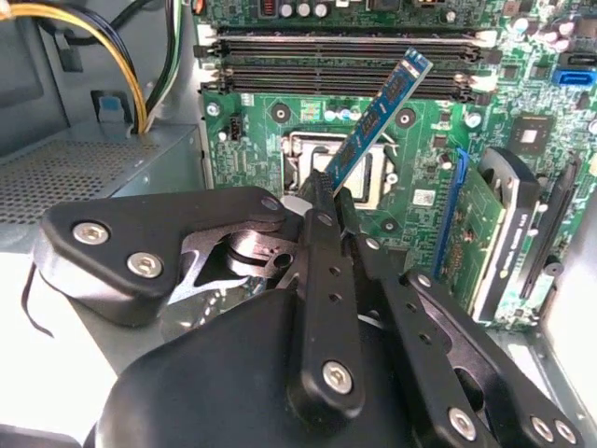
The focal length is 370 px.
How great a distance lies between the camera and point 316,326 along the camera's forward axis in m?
0.07

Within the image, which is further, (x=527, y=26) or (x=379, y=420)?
(x=527, y=26)

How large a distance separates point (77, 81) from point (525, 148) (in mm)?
292

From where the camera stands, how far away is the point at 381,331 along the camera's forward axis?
0.09m

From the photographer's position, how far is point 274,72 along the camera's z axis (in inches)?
8.43

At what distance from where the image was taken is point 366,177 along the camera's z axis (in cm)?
24.0

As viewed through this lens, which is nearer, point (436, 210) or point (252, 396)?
point (252, 396)

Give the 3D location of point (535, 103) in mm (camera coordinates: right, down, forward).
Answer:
(134, -66, 205)

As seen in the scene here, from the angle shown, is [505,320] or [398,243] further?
[505,320]

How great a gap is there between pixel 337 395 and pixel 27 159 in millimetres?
220

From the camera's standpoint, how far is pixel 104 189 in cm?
16.9

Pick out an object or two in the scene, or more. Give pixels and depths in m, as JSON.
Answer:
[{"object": "motherboard", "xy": [271, 140], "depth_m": 0.241}]

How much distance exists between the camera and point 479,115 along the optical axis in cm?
21.3

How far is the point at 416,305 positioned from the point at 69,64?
26.7 cm

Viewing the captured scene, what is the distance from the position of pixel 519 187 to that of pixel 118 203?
16.0cm

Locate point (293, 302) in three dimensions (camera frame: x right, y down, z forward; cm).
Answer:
(-0.1, 2.0, 8.9)

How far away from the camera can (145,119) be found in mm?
227

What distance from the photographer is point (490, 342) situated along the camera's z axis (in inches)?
4.11
